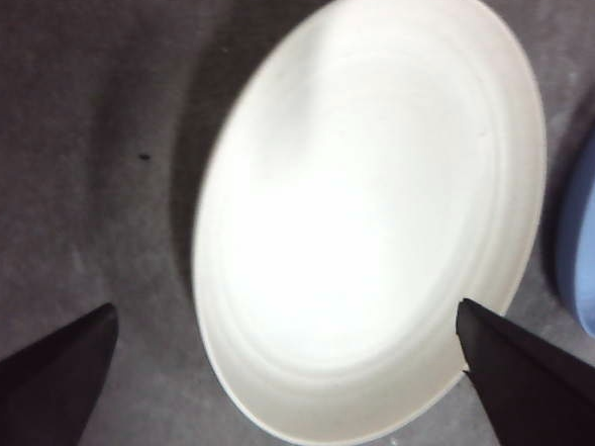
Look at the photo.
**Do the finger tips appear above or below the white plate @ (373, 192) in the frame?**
In the frame, the finger tips are below the white plate @ (373, 192).

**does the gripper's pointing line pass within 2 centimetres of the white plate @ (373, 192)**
Nope.

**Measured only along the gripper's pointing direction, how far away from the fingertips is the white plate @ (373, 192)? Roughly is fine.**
Around 11 centimetres to go.

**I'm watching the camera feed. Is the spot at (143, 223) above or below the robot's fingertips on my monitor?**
In the photo, the spot at (143, 223) is above the robot's fingertips.

